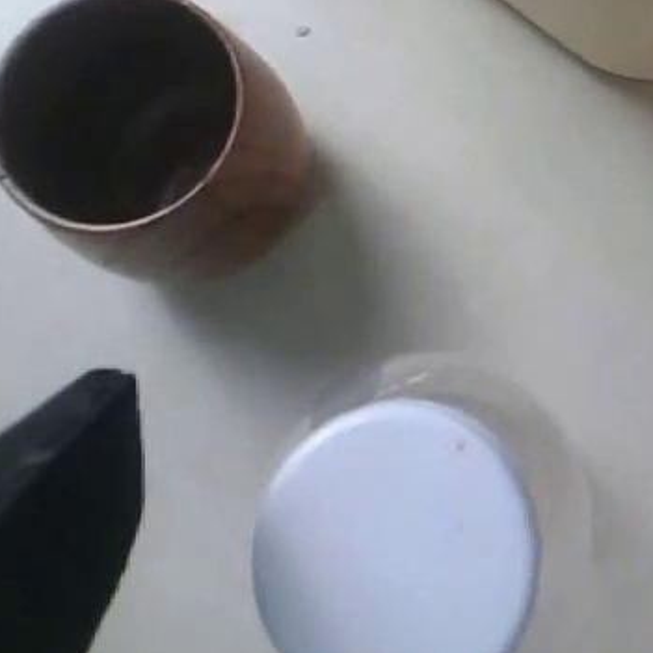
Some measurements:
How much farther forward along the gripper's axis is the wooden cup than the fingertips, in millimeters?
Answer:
169
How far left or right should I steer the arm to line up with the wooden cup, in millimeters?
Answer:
86 left
